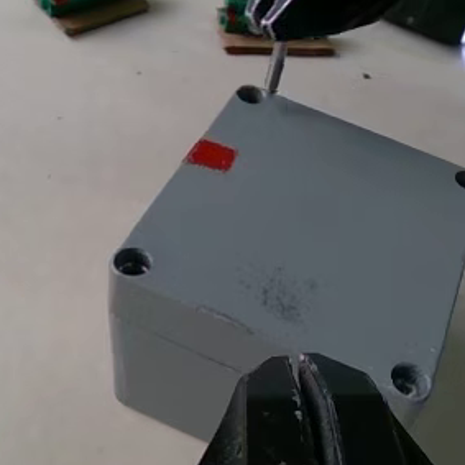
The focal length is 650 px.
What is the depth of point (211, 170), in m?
0.157
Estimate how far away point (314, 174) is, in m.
0.161
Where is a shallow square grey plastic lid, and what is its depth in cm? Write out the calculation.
Pixel: (327, 244)
Edge pixels: (159, 194), (452, 308)
Apparent size = √((452 - 159)² + (308 - 194)²) = 314 px
Real size ≈ 7.1 cm
Distance from the camera = focal length · real size / apparent size = 650 · 7.1 / 314 = 14.7 cm
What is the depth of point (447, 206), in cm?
16.2
